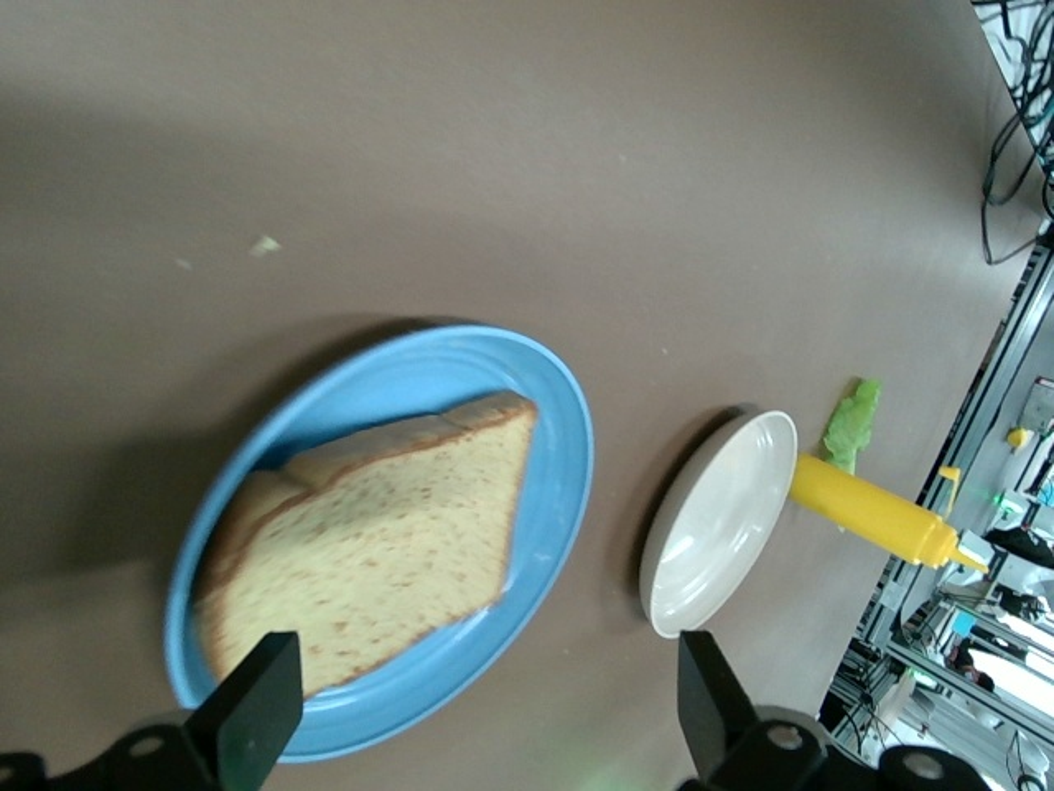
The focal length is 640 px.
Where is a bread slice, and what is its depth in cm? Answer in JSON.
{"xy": [371, 544], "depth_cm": 24.7}
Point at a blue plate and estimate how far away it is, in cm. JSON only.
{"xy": [433, 369], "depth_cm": 25.9}
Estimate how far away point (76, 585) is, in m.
0.200
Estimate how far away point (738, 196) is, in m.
0.384
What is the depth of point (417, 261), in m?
0.243
